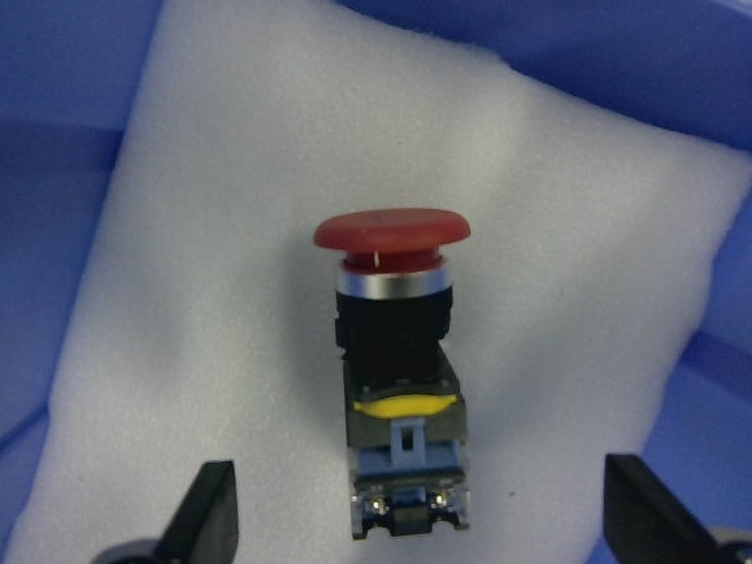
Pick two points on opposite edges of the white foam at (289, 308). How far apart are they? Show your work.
Actual span ≈ 17.4 cm
Edges: (93, 250), (652, 418)
Apparent span = √((652 − 93)² + (418 − 250)²) = 584 px
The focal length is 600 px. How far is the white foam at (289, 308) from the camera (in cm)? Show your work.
Distance = focal length × actual span / apparent span = 600 × 17.4 / 584 = 17.9 cm
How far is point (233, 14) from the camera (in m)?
0.162
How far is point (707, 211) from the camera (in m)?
0.176
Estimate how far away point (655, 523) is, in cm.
11.9
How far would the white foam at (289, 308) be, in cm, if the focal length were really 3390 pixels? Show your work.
Distance = focal length × actual span / apparent span = 3390 × 17.4 / 584 = 101.0 cm
